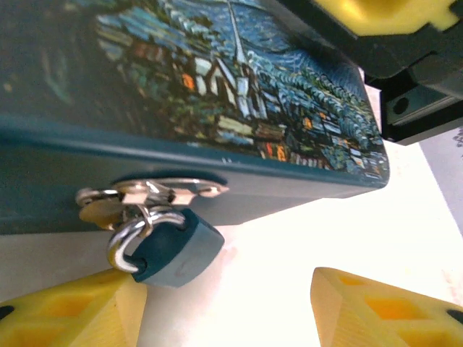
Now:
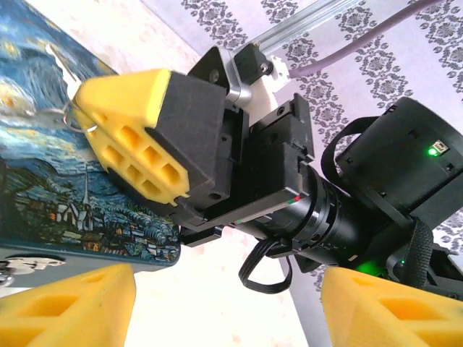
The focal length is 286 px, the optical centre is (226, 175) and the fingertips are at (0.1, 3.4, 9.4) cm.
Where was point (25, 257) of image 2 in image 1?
[150, 179]
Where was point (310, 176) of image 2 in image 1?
out of view
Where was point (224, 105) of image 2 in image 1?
out of view
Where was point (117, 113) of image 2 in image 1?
out of view
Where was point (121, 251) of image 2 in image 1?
[319, 161]
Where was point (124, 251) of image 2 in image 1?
[323, 161]
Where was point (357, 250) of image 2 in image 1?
out of view
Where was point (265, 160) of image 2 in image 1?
out of view
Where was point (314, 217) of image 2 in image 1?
out of view
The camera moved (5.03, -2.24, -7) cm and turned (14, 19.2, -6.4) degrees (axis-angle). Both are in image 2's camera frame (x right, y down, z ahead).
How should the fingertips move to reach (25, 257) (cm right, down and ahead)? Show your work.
In image 1: (150, 179)
Lens distortion: small
Without the rotation = (150, 179) rotated by (-14, -19.2, 6.4) degrees = (23, 241)
Shift in y = 241 − 257 = -16 px
Pixels from centre = 241 − 175 = 66 px
Depth = (focal length × move down − pixels from centre × move ahead) ÷ shift = (286 × (-2.24) − 66 × (-7)) ÷ (-16) = (-640.64 − (-462)) ÷ (-16) = -178.64 ÷ (-16) = 11.2 cm
Right of the camera = (x − centre x) × depth ÷ focal length = (25 − 226) × 11.2 ÷ 286 = -7.9 cm
Down from the camera = (y − centre y) × depth ÷ focal length = (257 − 175) × 11.2 ÷ 286 = 3.2 cm
Offset = (right, down, depth) − fingertips = (-7.9, 3.2, 11.2) − (0.1, 3.4, 9.4) = (-8.0, -0.2, 1.8) cm
Between the fingers? no
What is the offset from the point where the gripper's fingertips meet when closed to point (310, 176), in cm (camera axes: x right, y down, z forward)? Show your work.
In image 1: out of view, so can't triangulate
Depth ≈ 16.8 cm
Right of the camera = (x − centre x) × depth ÷ focal length = (310 − 226) × 16.8 ÷ 286 = 4.9 cm
Down from the camera = (y − centre y) × depth ÷ focal length = (176 − 175) × 16.8 ÷ 286 = 0.1 cm
Offset = (right, down, depth) − fingertips = (4.9, 0.1, 16.8) − (0.1, 3.4, 9.4) = (4.8, -3.3, 7.4) cm
Between the fingers? no
